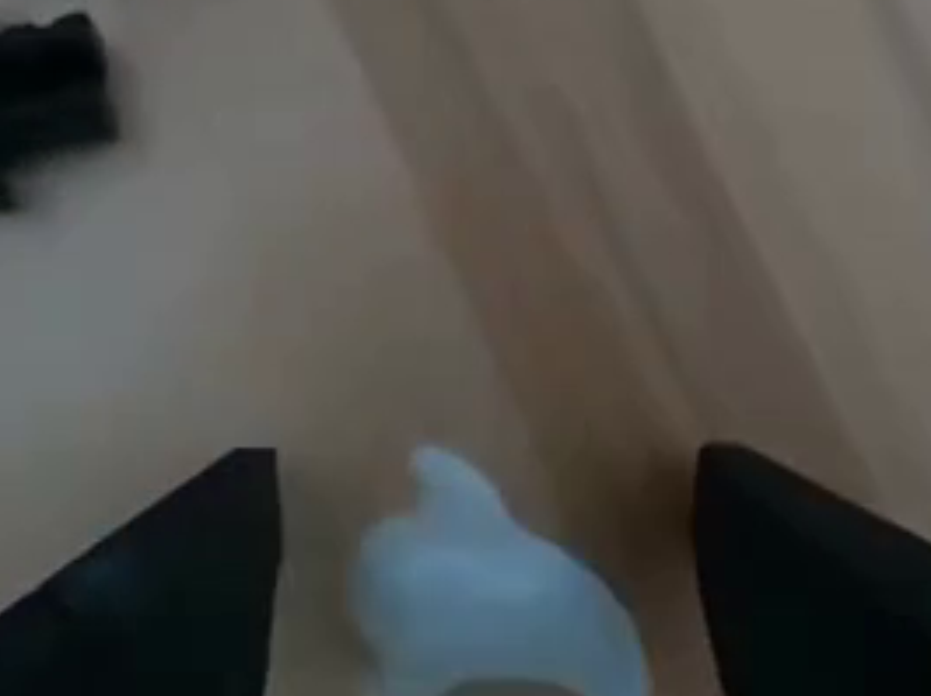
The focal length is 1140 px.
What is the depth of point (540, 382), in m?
0.109
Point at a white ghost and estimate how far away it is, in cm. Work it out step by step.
Position in the image: (491, 610)
Edge pixels: (353, 573), (614, 596)
Size in the image = sqrt((614 - 353)**2 + (596 - 573)**2) = 262 px
True size ~ 2.5 cm
Distance = focal length * true size / size in the image = 1140 * 2.5 / 262 = 10.9 cm
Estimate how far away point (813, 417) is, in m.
0.110
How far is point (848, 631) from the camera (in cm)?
7.6
